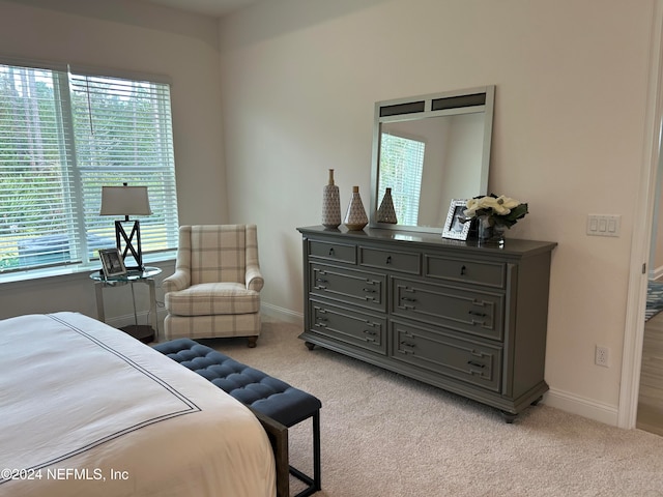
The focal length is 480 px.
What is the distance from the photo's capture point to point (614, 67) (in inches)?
97.8

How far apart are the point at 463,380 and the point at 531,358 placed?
0.41m

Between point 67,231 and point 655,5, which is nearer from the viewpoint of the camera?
point 655,5

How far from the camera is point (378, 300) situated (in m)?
3.21

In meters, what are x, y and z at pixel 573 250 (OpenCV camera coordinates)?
(1.38, 0.01, 2.72)

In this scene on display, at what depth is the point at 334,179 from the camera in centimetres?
396

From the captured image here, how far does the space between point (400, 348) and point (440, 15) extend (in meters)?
2.21

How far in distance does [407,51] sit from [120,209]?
2534 mm

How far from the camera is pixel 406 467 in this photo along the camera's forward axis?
227cm

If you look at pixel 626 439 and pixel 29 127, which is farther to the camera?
pixel 29 127

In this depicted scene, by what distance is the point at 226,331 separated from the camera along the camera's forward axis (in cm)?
385

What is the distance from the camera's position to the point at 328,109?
3.97 metres

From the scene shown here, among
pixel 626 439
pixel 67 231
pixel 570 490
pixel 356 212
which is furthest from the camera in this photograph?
pixel 67 231

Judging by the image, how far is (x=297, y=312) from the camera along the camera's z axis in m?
4.49

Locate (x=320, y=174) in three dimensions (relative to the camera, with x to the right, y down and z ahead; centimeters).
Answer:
(-9, -64, 412)

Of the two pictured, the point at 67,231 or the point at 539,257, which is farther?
the point at 67,231

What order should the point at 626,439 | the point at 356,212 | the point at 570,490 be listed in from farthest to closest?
the point at 356,212, the point at 626,439, the point at 570,490

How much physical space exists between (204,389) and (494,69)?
2.50 meters

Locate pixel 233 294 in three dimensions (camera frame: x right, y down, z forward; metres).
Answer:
(-0.79, 0.37, 3.83)

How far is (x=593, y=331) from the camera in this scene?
106 inches

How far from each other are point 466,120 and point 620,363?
1.69 metres

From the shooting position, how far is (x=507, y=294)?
2557mm

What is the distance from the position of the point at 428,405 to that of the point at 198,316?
195 cm
